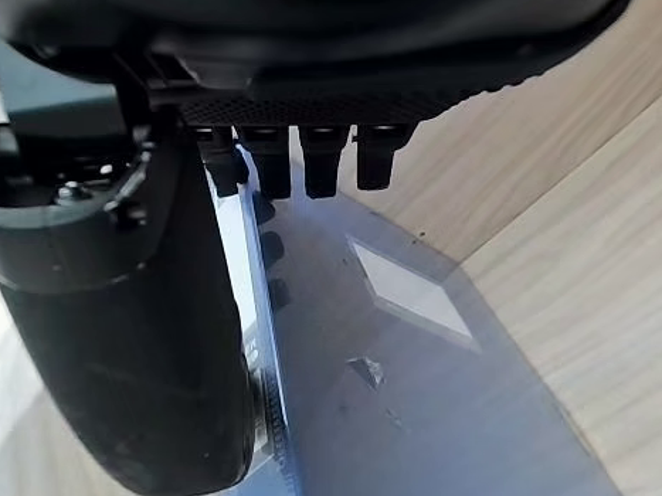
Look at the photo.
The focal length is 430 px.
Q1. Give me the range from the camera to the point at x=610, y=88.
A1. 12.3 inches

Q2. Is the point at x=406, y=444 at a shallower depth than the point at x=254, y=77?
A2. no

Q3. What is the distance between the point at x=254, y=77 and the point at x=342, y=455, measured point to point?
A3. 3.9 inches

